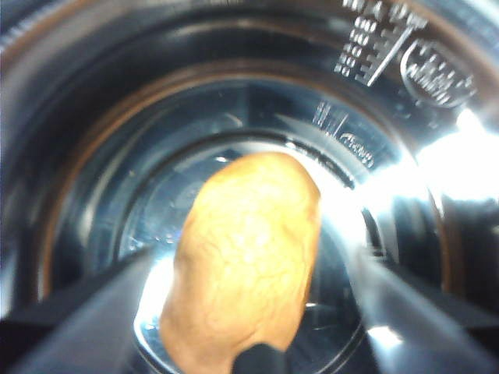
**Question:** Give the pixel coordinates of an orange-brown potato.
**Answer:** [249, 241]

